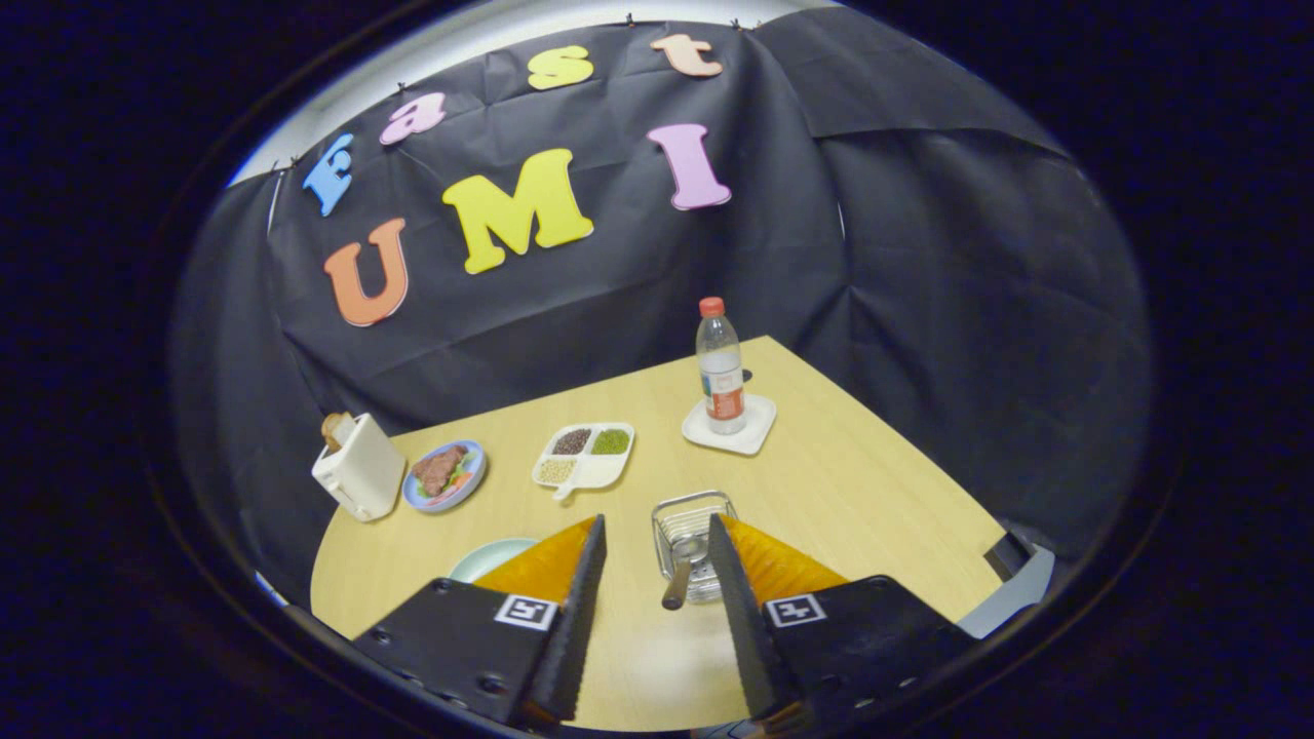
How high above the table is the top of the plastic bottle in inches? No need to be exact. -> 9 inches.
